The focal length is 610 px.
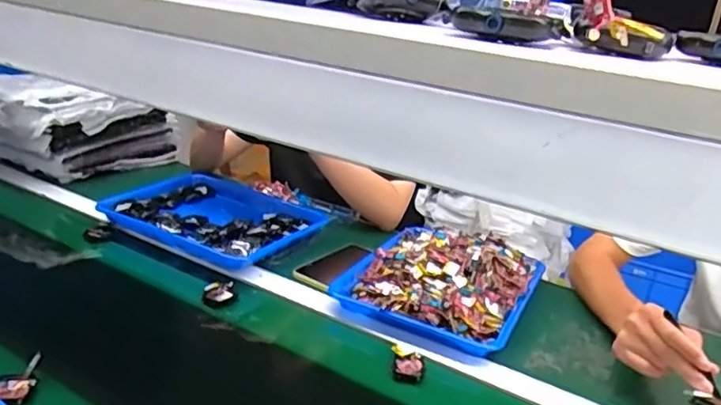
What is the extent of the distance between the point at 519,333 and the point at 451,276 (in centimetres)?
12.0

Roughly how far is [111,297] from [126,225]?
12.13 inches

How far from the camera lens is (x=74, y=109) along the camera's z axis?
3.522 ft

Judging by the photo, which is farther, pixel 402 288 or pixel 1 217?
pixel 1 217

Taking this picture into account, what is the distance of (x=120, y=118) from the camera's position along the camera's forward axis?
1166 millimetres

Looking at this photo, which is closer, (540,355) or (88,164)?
(540,355)

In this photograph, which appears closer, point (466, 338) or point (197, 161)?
point (466, 338)

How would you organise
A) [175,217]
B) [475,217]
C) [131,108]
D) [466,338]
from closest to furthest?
[466,338]
[175,217]
[131,108]
[475,217]

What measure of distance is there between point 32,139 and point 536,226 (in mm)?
1158

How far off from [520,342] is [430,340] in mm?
126

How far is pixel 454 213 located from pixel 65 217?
0.914 metres

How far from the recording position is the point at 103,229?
3.101ft

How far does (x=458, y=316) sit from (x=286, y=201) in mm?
466

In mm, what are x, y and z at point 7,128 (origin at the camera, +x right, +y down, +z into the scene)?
(-630, -132, 1081)

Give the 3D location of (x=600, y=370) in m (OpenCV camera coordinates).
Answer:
(0.296, 0.207, 0.747)

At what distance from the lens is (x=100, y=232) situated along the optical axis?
939 millimetres

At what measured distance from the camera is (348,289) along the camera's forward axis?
0.844m

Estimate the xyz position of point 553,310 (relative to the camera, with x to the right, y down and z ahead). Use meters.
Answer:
(0.276, 0.154, 0.867)

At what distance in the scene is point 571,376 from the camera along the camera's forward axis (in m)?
0.736

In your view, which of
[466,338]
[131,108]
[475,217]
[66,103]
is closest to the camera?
[466,338]

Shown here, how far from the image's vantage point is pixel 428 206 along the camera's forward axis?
5.268 ft

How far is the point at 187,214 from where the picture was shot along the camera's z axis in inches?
39.38

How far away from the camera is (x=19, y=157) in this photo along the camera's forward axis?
1124mm
